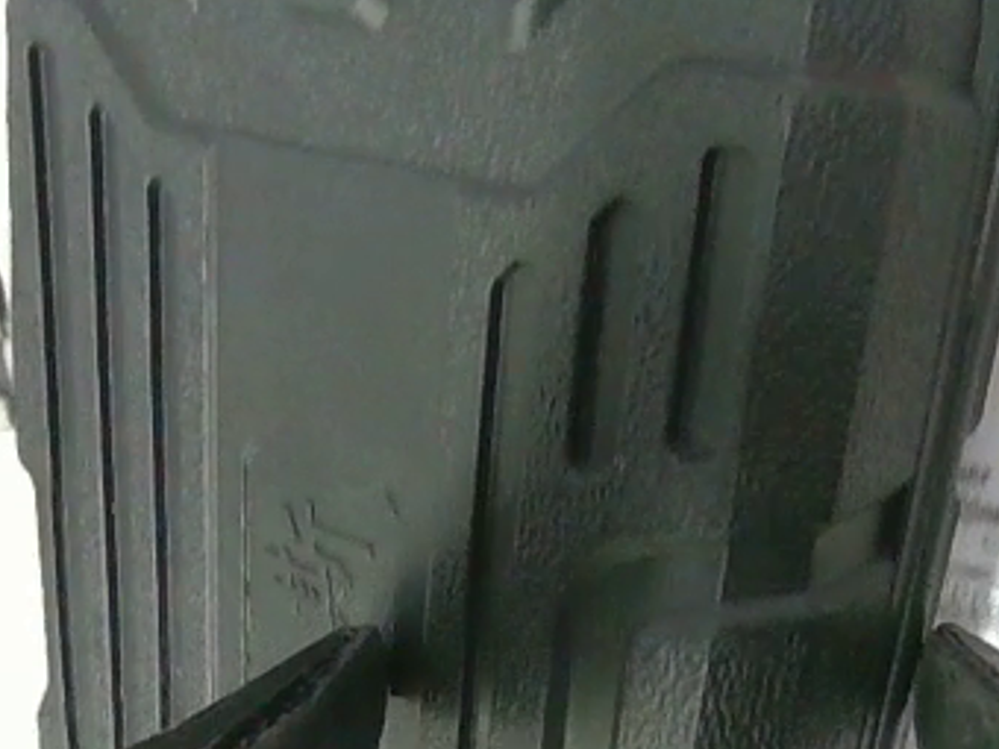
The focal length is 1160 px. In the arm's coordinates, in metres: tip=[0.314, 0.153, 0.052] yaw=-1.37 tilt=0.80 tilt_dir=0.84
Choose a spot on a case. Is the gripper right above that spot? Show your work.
Case: at (589, 315)
Spot straight below the gripper: (648, 647)
Gap right in the picture ≈ 0.006 m, ignoring height (the point only appears left of the landing spot because of the viewpoint)
Gap up in the picture ≈ 0.044 m
Picture right, in the arm's axes = (cos(yaw), sin(yaw)) = (cos(-1.37), sin(-1.37)) = (0.199, -0.980)
Picture up, in the arm's axes = (-sin(yaw), cos(yaw)) = (0.980, 0.199)
Move = gap right × picture right + gap up × picture up = 0.006 × (0.199, -0.980) + 0.044 × (0.980, 0.199) = (0.044, 0.003) m
Target = tip + move = (0.314, 0.153) + (0.044, 0.003) = (0.358, 0.156) m
Length of the move = √(0.044² + 0.003²) = 0.044 m
Lined up (within 0.02 m)? 0.044 ≥ 0.02, so no
